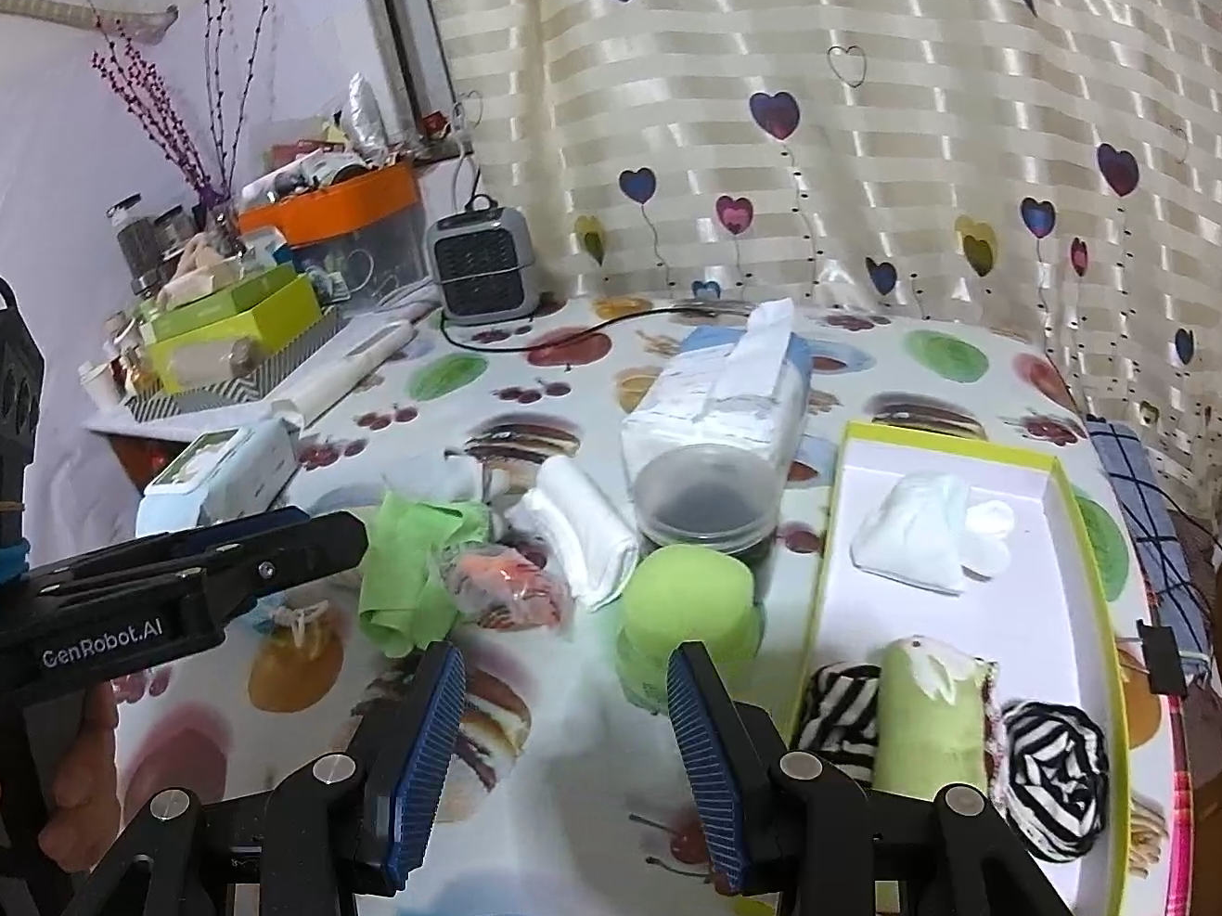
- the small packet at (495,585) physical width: 4.0 cm
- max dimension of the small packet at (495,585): 5.7 cm
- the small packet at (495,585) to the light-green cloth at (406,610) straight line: 5.2 cm
